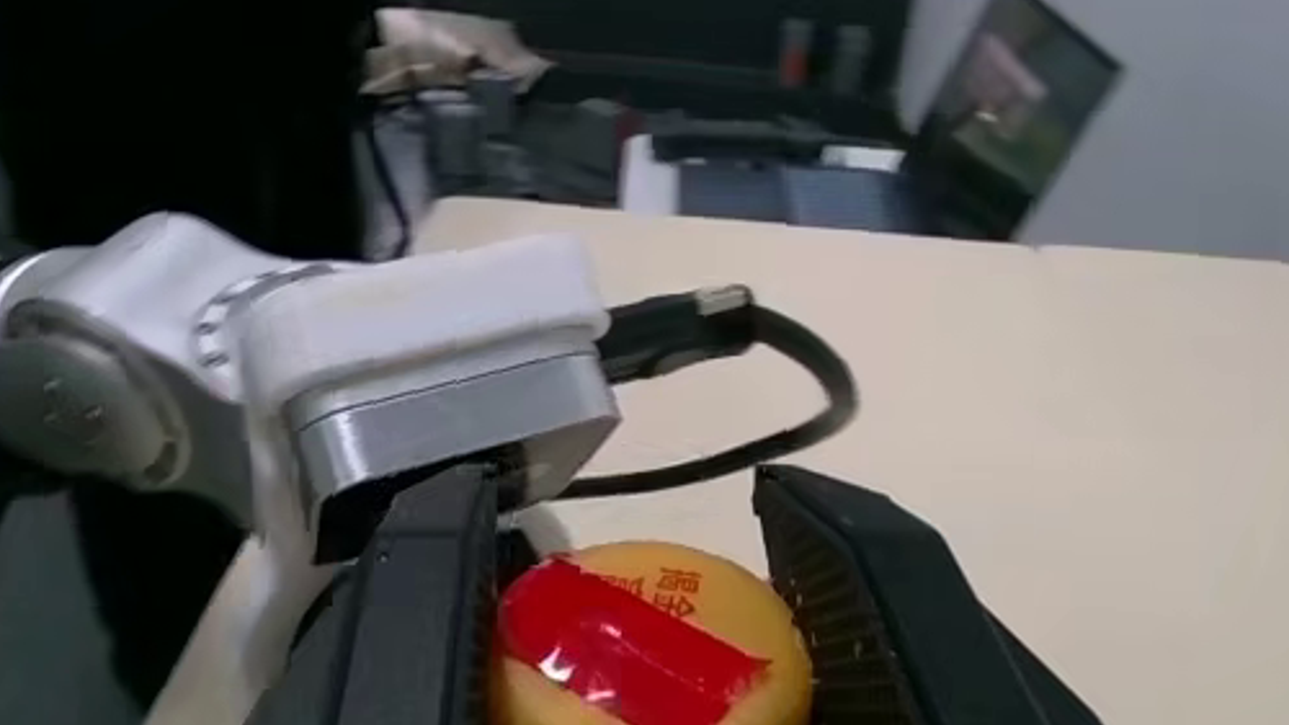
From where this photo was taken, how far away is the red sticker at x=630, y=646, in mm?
80
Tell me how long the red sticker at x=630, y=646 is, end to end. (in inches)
0.8
